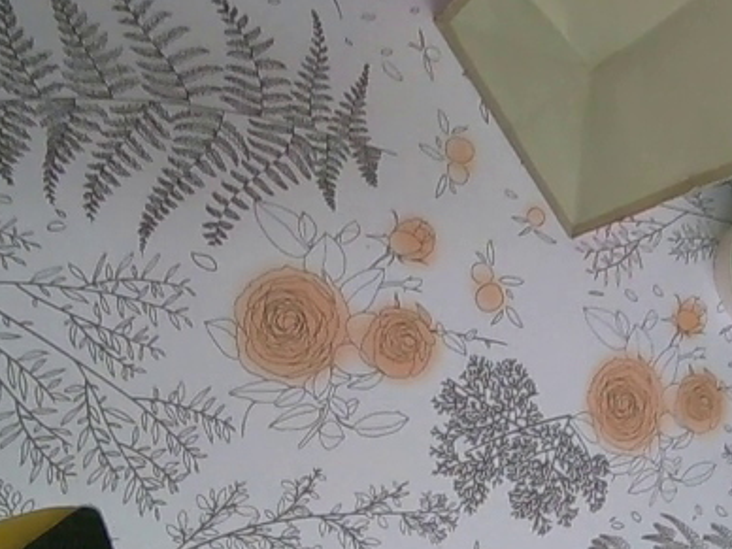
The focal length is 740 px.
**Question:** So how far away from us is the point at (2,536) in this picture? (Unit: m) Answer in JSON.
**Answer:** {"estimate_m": 0.088}

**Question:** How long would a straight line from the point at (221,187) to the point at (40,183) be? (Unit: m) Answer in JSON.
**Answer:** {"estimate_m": 0.056}

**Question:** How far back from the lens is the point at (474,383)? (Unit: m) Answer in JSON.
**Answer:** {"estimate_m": 0.284}

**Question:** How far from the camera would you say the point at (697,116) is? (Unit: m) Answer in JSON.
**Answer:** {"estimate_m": 0.222}

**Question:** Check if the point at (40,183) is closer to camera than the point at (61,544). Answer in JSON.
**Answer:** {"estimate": false}

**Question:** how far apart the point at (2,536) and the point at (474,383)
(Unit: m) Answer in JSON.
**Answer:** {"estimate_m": 0.213}

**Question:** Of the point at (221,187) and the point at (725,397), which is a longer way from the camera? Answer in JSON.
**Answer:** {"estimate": "point at (725,397)"}

